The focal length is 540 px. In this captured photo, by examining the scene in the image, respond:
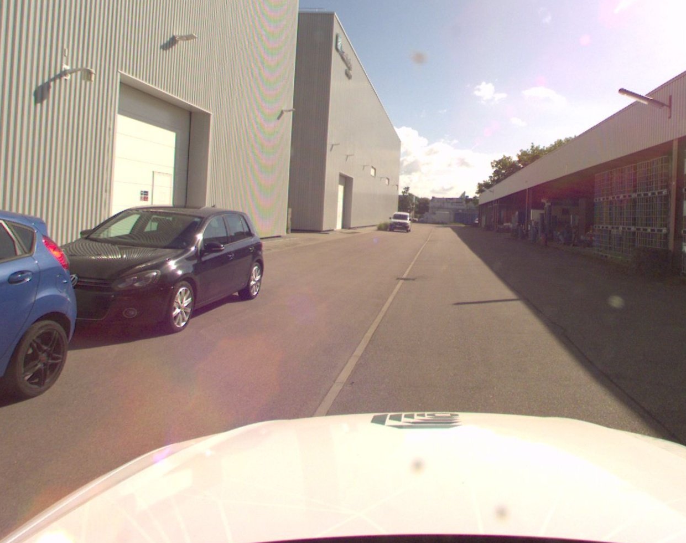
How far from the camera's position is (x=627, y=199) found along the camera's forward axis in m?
18.0

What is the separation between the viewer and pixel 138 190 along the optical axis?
600 inches

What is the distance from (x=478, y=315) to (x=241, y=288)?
12.8ft

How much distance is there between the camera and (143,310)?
628cm

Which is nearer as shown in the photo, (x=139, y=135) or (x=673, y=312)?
(x=673, y=312)

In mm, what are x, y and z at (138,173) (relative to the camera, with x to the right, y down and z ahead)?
(-5505, -2726, 15367)

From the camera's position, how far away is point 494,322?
7.75m

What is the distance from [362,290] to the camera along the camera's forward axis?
11178 millimetres

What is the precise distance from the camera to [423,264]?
17656 millimetres

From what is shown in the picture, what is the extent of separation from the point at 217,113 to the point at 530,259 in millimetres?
12384

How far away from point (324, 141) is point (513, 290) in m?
26.0

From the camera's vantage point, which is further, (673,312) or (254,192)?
(254,192)

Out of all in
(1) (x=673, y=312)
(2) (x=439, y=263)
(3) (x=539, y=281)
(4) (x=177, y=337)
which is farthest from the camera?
(2) (x=439, y=263)

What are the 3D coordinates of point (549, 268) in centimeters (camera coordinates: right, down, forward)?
(646, -9, 1610)

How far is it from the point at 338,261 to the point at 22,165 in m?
8.69

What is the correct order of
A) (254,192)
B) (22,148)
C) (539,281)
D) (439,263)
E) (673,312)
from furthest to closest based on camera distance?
(254,192)
(439,263)
(539,281)
(22,148)
(673,312)

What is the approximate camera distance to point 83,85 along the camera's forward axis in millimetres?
11735

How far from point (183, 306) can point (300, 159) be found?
2968 cm

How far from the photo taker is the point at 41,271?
14.6 ft

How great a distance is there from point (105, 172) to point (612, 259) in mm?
16911

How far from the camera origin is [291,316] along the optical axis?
8033mm

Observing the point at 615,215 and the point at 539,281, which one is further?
the point at 615,215

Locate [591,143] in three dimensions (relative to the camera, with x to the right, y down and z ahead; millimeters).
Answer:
(11229, -5623, 22457)
